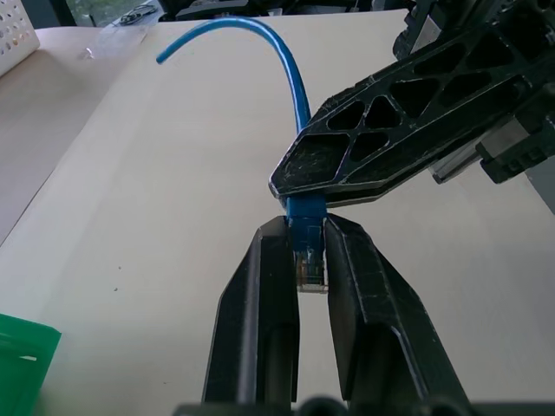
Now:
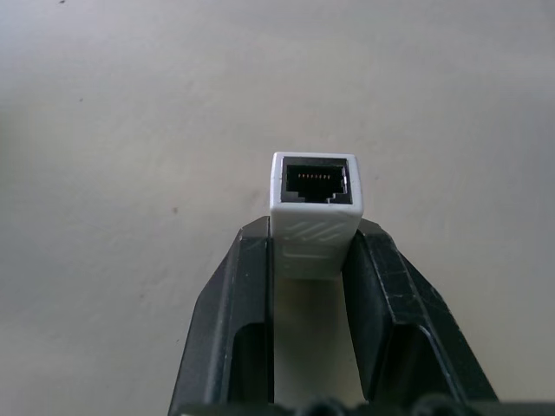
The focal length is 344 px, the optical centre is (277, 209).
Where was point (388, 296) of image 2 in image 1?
on the gripper
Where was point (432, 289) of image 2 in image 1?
on the gripper
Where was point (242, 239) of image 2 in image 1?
on the gripper
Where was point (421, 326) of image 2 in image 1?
on the gripper
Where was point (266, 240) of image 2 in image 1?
on the gripper
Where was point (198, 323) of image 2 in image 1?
on the gripper
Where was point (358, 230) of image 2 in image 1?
on the gripper
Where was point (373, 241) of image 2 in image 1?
on the gripper
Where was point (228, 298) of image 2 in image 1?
on the gripper
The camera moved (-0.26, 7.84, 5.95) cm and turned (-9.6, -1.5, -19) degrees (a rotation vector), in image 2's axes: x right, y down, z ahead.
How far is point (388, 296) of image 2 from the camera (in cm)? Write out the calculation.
Match in image 1: it moves with the camera, so can't triangulate
Estimated depth ≈ 6.4 cm
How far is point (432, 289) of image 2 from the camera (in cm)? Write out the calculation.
Match in image 1: it moves with the camera, so can't triangulate
Estimated depth ≈ 6.7 cm
